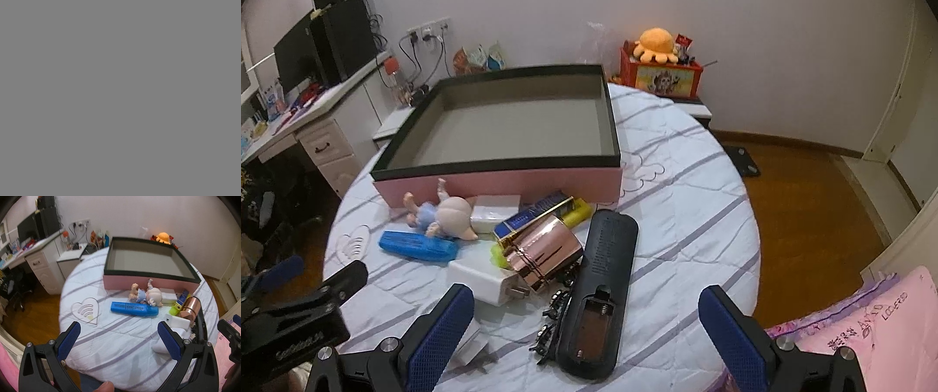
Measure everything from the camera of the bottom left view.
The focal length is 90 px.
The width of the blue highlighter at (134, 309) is 3 centimeters.
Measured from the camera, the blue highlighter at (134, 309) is 19 centimeters away.
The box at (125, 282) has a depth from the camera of 22 centimeters.
